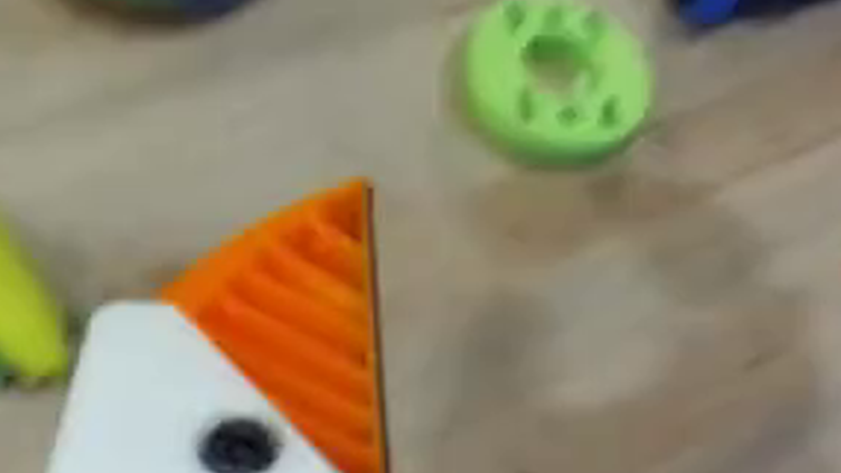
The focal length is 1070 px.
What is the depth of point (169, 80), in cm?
47.2
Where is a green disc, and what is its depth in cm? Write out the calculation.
Location: (557, 74)
Edges: (463, 79), (651, 79)
Size in the image = 651 − 463 = 188 px
True size ≈ 9.0 cm
Depth = focal length × true size ÷ size in the image = 1070 × 9.0 ÷ 188 = 51.2 cm
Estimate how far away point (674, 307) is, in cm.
46.0
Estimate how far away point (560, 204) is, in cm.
47.7
